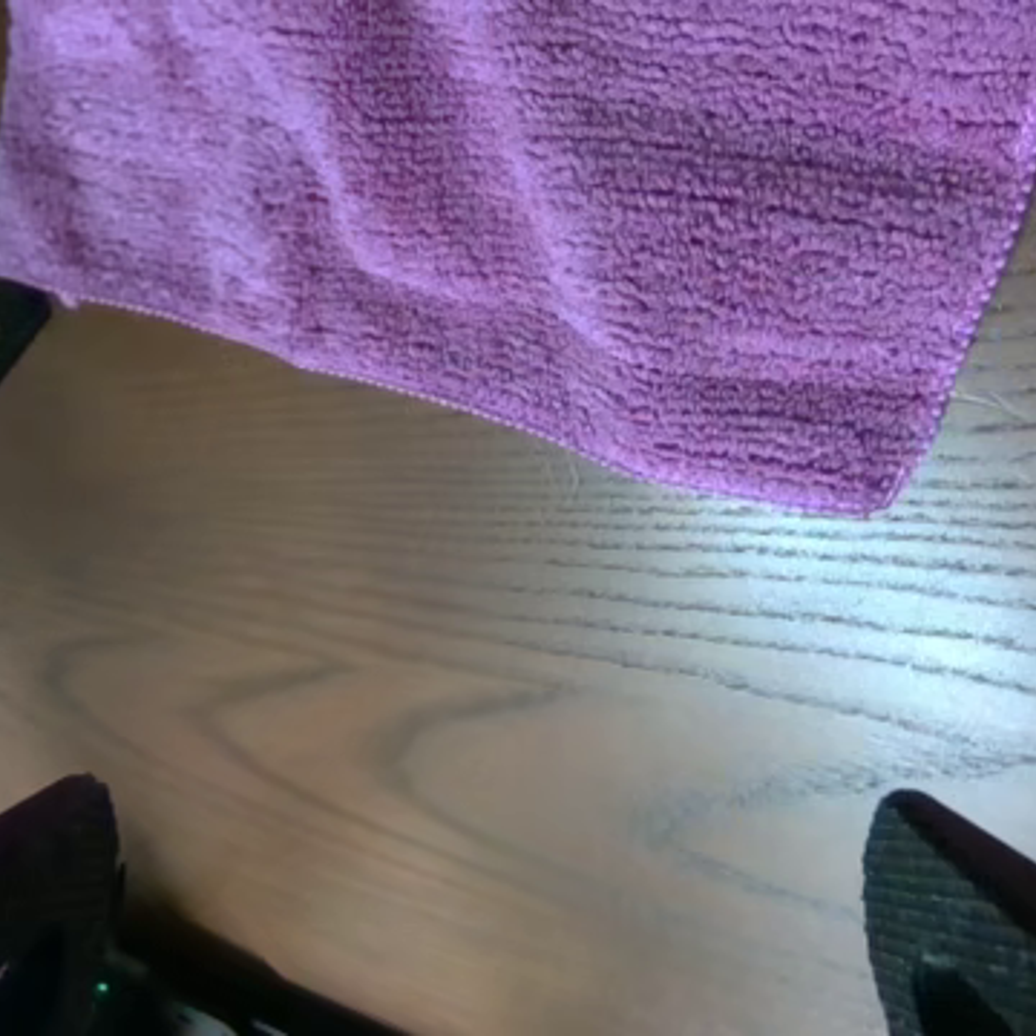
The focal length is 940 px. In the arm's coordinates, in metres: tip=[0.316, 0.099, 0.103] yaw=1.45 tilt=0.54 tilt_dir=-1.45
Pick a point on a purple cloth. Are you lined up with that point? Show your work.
Purple cloth: at (625, 220)
Spot straight below the gripper: (780, 441)
Error right in the picture ≈ -0.034 m
Error up in the picture ≈ 0.037 m
Picture right, in the arm's axes = (cos(yaw), sin(yaw)) = (cos(1.45), sin(1.45)) = (0.121, 0.993)
Picture up, in the arm's axes = (-sin(yaw), cos(yaw)) = (-0.993, 0.121)
Move = error right × picture right + error up × picture up = -0.034 × (0.121, 0.993) + 0.037 × (-0.993, 0.121) = (-0.041, -0.029) m
Target = tip + move = (0.316, 0.099) + (-0.041, -0.029) = (0.275, 0.070) m
Length of the move = √((-0.041)² + (-0.029)²) = 0.050 m
Lined up (within 0.02 m)? 0.050 ≥ 0.02, so no
